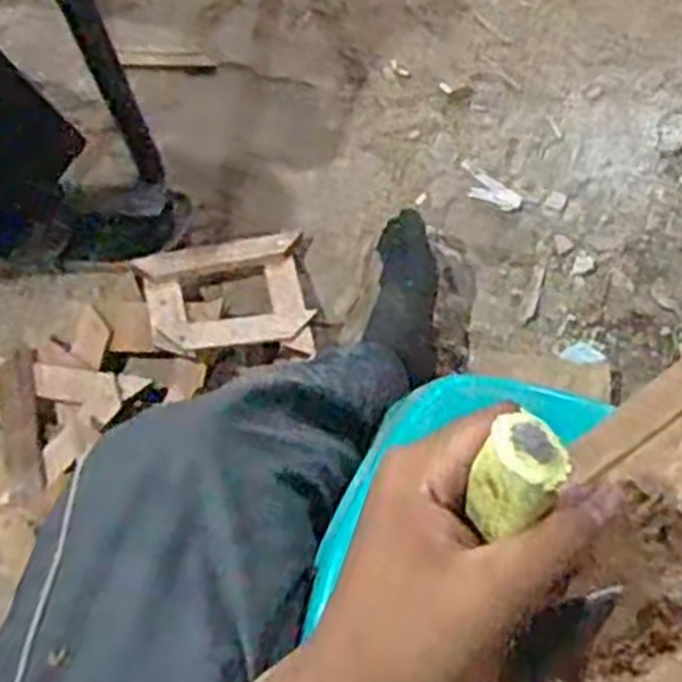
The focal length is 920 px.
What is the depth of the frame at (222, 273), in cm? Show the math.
Opposite edges: (141, 294), (305, 294)
Physical size ≈ 18.7 cm
Size in the image = 305 - 141 = 164 px
Depth = focal length × physical size / size in the image = 920 × 18.7 / 164 = 104.9 cm
